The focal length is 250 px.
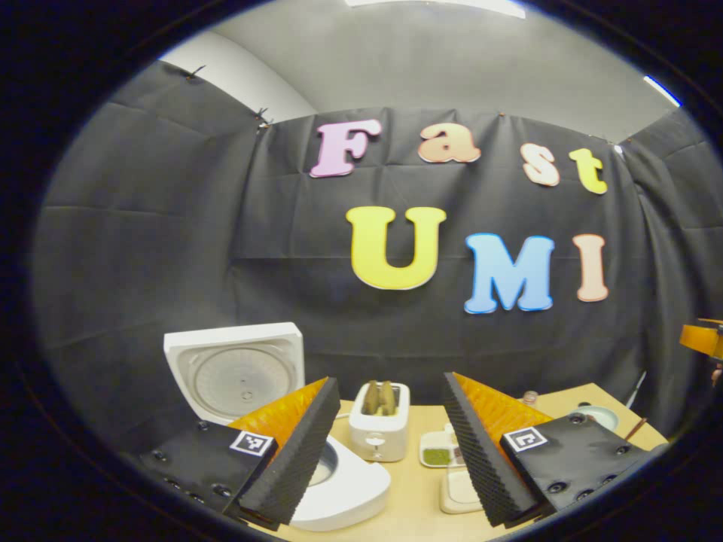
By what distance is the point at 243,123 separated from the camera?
2.948 feet

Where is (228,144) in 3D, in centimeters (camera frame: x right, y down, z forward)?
(-64.5, -66.7, 85.4)

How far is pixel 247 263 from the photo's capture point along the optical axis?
0.969m

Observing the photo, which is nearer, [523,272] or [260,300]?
[523,272]

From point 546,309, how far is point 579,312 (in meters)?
0.182

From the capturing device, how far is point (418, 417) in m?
0.655

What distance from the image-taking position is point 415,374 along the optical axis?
82.5 centimetres

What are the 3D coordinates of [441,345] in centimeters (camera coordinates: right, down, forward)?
(29.1, 31.5, 80.9)

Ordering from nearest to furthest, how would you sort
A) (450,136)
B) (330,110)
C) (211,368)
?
(211,368), (450,136), (330,110)

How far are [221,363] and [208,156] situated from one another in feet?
3.125

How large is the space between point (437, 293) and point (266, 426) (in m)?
0.805

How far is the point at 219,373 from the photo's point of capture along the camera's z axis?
1.106ft

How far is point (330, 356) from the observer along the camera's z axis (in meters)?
0.883

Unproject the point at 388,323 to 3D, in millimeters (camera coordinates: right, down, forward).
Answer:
(98, 218, 854)

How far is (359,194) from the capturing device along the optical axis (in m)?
0.906

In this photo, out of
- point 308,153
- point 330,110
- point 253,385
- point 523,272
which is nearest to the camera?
point 253,385

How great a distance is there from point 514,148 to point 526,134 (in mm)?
153

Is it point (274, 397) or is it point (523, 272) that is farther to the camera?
point (523, 272)

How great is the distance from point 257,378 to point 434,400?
73.0cm

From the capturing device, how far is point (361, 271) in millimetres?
875

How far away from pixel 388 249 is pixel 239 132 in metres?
1.002

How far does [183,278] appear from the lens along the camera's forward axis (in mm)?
720

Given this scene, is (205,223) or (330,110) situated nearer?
(205,223)
